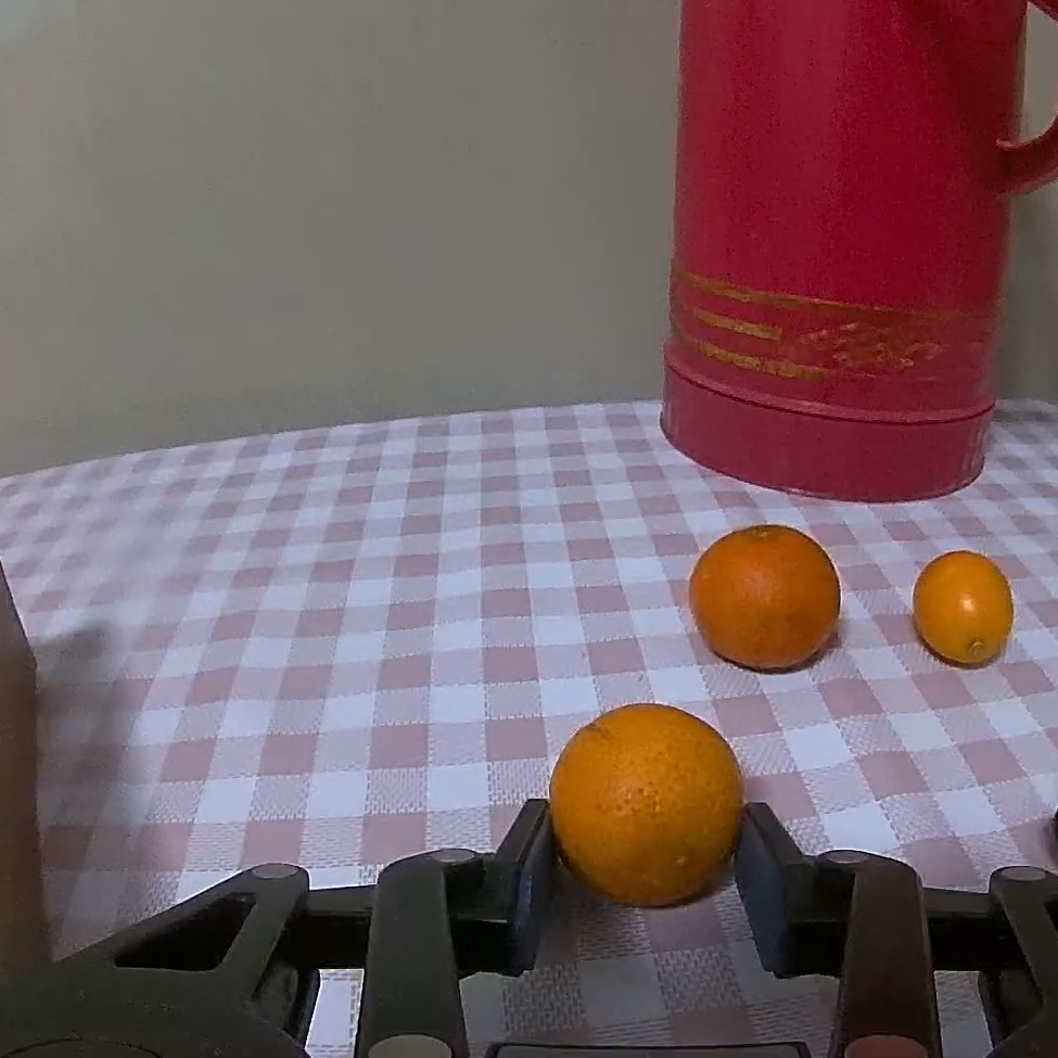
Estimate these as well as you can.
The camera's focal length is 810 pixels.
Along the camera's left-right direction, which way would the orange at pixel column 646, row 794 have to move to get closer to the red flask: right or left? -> right
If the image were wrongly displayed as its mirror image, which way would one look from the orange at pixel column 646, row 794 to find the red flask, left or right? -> left
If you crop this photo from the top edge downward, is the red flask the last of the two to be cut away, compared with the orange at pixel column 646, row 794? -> no
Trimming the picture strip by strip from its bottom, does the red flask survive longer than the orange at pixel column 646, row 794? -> yes
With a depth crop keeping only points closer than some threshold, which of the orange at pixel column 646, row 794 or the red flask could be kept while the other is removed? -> the orange
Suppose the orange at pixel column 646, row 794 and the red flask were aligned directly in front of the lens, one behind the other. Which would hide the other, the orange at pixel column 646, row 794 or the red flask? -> the orange
